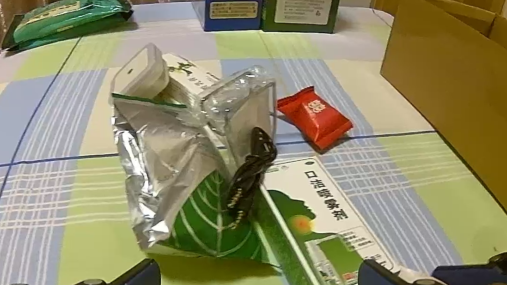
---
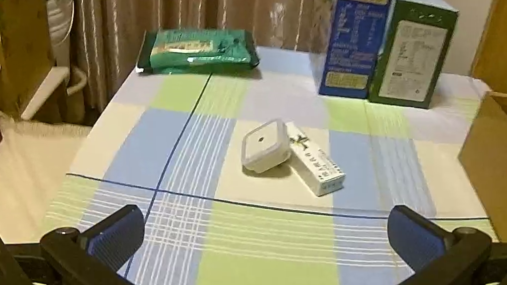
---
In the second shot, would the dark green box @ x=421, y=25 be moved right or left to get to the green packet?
left

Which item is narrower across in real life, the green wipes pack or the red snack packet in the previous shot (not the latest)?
the red snack packet

